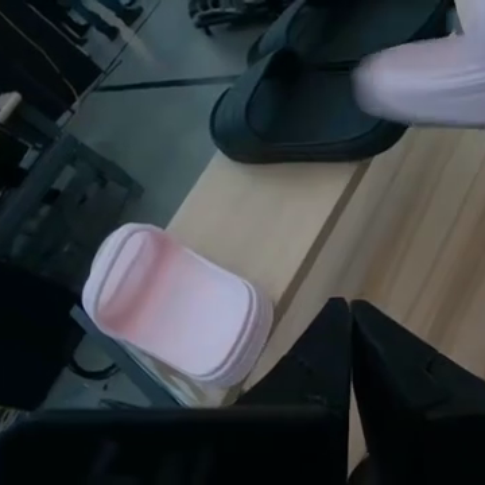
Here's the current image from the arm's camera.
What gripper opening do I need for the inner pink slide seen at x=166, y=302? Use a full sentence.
A gripper closing on the inner pink slide seen at x=166, y=302 needs an opening of about 8.6 cm.

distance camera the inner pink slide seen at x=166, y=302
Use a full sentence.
The inner pink slide seen at x=166, y=302 sits 36.1 cm from the camera.

